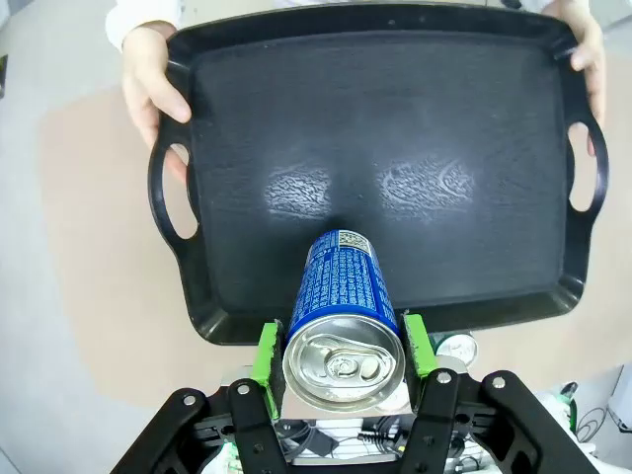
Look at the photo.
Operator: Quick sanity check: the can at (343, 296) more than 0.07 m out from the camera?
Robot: yes
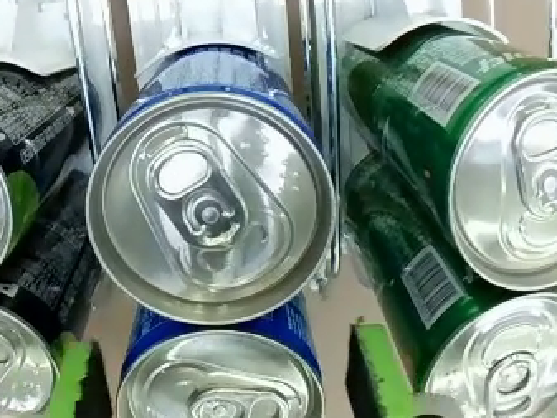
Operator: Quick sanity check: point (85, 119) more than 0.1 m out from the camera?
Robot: yes
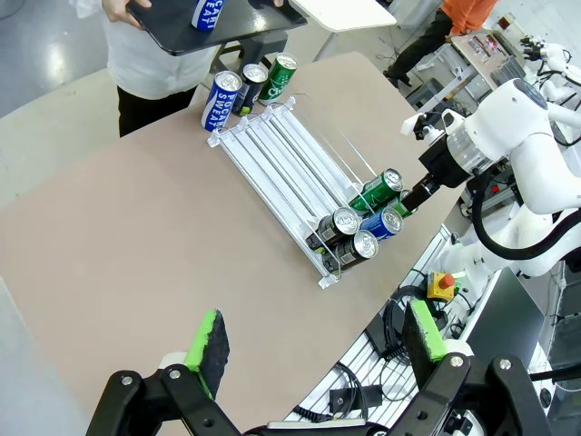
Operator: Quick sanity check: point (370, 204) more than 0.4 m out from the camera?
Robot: yes
